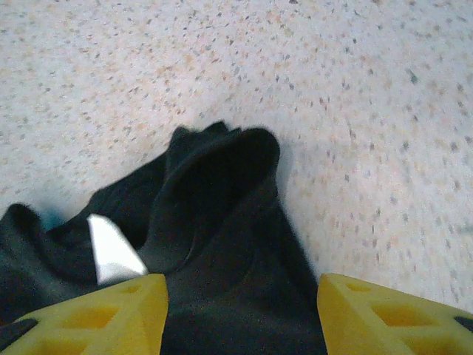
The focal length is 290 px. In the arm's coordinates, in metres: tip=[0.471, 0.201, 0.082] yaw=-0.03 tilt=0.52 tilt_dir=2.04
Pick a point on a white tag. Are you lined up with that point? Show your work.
White tag: pixel (114, 251)
Where the gripper would land: (269, 250)
Gap right in the image ≈ -0.069 m
Gap up in the image ≈ 0.002 m
Image right, in the arm's axes = (cos(yaw), sin(yaw)) = (cos(-0.03), sin(-0.03)) = (1.000, -0.030)
Image up, in the arm's axes = (-sin(yaw), cos(yaw)) = (0.030, 1.000)
Move = gap right · image right + gap up · image up = -0.069 · (1.000, -0.030) + 0.002 · (0.030, 1.000) = (-0.069, 0.004) m
New position = tip + move = (0.471, 0.201) + (-0.069, 0.004) = (0.402, 0.205) m
Distance to move = √((-0.069)² + 0.004²) = 0.069 m
Lined up (within 0.02 m)? 0.069 ≥ 0.02, so no
